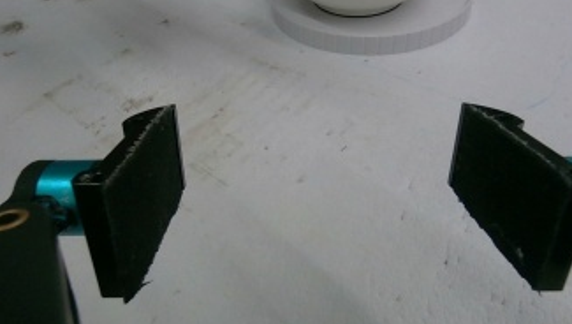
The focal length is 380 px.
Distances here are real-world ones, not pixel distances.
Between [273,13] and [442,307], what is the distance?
0.844ft

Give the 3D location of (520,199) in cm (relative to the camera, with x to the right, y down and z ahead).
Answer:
(5.1, 0.8, 8.3)

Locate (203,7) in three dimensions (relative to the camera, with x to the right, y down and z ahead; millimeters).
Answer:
(-77, -144, 352)

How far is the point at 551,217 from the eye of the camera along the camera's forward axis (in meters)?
0.074

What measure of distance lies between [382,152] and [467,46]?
0.125 metres

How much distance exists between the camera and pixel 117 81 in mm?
282

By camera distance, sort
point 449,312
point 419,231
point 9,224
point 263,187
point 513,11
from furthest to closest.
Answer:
point 513,11, point 263,187, point 419,231, point 449,312, point 9,224

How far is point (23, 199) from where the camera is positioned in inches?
3.10

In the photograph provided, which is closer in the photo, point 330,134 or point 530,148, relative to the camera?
point 530,148

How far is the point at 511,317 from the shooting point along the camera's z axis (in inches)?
5.82

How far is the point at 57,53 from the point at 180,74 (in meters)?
0.125

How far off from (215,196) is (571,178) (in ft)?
0.522

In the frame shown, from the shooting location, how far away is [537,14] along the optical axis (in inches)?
11.52

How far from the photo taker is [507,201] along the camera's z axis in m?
0.086

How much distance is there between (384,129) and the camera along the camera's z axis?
223 mm

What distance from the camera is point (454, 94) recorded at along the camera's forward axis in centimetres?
23.8

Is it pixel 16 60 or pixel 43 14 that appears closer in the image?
pixel 16 60

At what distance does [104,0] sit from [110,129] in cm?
21.4

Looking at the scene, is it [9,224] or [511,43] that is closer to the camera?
[9,224]

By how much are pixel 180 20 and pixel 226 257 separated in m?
0.246

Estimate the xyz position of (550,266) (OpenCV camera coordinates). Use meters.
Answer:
(0.053, 0.021, 0.077)

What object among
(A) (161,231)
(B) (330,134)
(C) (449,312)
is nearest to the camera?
(A) (161,231)

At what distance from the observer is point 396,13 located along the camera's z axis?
0.286 meters
